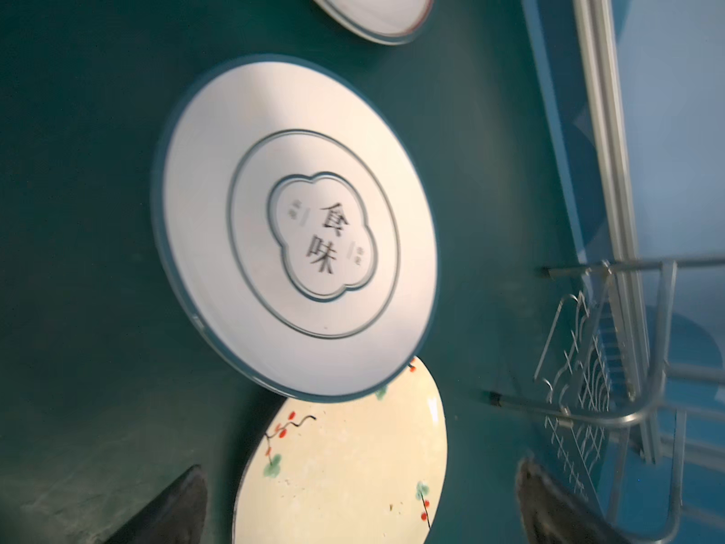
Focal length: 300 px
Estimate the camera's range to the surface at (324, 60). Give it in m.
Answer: 0.233
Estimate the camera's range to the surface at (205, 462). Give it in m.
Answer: 0.167
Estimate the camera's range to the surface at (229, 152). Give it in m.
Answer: 0.174
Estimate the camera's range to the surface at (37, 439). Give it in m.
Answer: 0.126
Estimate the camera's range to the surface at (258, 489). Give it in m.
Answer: 0.173
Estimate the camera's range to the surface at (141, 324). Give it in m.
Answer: 0.152
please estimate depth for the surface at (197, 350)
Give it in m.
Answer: 0.168
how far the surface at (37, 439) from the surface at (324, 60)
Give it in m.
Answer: 0.260
